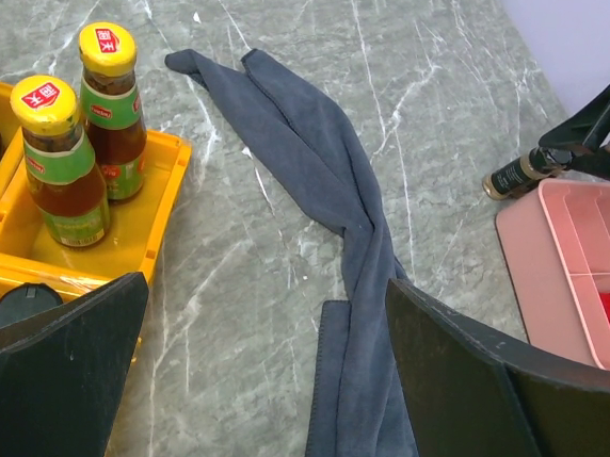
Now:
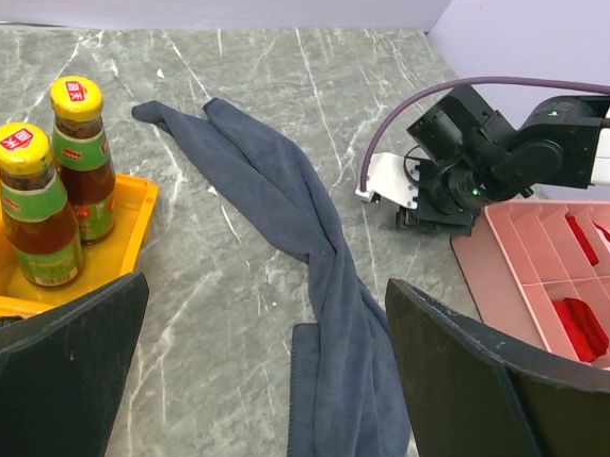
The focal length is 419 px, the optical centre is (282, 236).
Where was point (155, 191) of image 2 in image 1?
[187, 152]
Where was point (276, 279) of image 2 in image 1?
[309, 252]
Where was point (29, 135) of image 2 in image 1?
[55, 91]
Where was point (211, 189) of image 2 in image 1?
[246, 150]
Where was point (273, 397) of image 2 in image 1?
[298, 374]
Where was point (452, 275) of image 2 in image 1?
[493, 258]
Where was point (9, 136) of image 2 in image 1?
[32, 92]
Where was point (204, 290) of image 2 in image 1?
[233, 259]
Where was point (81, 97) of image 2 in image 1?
[113, 48]
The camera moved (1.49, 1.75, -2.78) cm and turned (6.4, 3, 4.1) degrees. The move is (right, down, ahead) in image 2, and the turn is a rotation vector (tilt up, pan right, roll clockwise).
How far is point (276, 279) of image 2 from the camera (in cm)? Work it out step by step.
Same point in image 1: (309, 252)
Lens distortion: small
Corrected for the turn = (309, 252) rotated by (-6.4, -3, -4.1) degrees = (290, 298)
Parallax in y = 298 - 279 = 19 px
Pixels from centre = 298 - 236 = 62 px
Depth = (focal length * move down - pixels from centre * move ahead) / parallax = (419 * 1.75 - 62 * (-2.78)) / 19 = (733.25 - (-172.36)) / 19 = 905.61 / 19 = 47.7 cm
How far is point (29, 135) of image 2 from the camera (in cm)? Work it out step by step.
Same point in image 1: (55, 91)
Lens distortion: small
Corrected for the turn = (55, 91) rotated by (-6.4, -3, -4.1) degrees = (25, 155)
Parallax in y = 155 - 135 = 20 px
Pixels from centre = 155 - 236 = -81 px
Depth = (focal length * move down - pixels from centre * move ahead) / parallax = (419 * 1.75 - (-81) * (-2.78)) / 20 = (733.25 - 225.18) / 20 = 508.07 / 20 = 25.4 cm
